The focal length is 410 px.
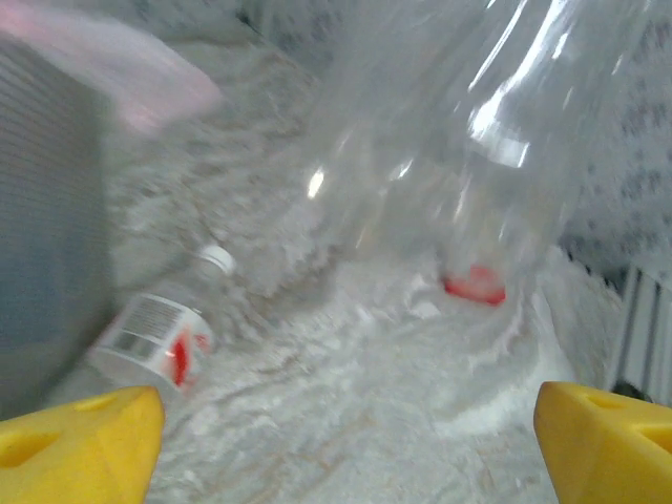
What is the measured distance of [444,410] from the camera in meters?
0.368

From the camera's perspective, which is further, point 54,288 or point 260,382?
point 260,382

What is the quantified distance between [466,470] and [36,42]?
38.2 centimetres

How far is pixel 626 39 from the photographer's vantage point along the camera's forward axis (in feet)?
1.502

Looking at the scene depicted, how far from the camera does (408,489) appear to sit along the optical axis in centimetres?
31.9

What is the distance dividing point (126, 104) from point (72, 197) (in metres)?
0.110

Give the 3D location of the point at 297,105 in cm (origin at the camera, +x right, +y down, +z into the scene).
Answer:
(-6.0, -20.4, 57.0)

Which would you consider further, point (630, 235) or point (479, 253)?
point (630, 235)

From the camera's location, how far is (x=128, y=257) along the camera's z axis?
14.27 inches

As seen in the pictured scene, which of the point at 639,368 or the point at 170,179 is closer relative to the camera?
the point at 170,179

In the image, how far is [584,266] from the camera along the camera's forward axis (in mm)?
572

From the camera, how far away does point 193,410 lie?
1.007 ft

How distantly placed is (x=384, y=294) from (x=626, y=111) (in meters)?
0.376

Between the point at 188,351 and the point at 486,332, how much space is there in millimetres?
302

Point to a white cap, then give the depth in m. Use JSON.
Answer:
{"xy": [217, 259], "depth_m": 0.339}

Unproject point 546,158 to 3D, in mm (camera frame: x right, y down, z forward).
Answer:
(278, -128, 553)

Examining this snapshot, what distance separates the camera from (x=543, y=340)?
0.452 metres

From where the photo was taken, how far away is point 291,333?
0.367 metres
